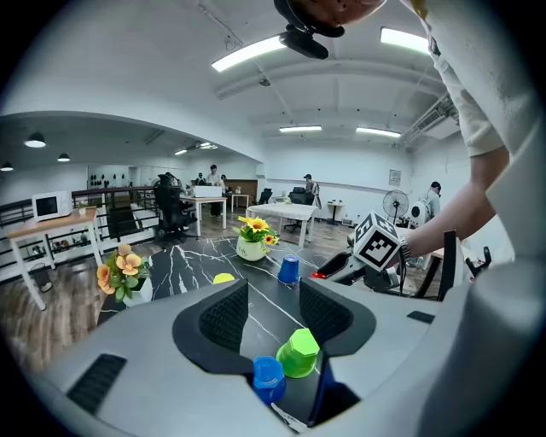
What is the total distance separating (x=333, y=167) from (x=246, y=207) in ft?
13.176

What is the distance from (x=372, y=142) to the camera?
3616mm

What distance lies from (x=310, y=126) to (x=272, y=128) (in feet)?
5.619

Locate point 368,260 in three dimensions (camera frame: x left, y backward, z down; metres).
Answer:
(-0.171, -0.191, 0.078)

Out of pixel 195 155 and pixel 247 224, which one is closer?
pixel 247 224

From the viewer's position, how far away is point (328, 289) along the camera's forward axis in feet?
0.226

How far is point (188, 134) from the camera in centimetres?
230.8

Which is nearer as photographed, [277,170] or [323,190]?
[323,190]

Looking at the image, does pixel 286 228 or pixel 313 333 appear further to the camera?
pixel 286 228

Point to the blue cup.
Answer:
[267, 379]

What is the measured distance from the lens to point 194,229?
2633mm

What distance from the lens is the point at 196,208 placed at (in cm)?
227.0

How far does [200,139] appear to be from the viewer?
2.683m

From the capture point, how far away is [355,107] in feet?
8.328

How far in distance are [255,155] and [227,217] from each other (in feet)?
8.382

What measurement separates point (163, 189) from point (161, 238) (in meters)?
0.954

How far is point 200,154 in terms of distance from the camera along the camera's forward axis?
5.634 meters

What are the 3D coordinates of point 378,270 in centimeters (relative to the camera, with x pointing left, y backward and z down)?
(-19.2, -18.6, 9.7)
